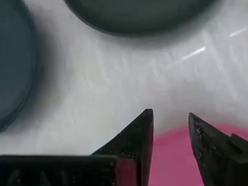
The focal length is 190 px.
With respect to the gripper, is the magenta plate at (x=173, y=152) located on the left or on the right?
Right
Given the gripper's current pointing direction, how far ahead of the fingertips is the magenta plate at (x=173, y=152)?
Approximately 0.056 meters
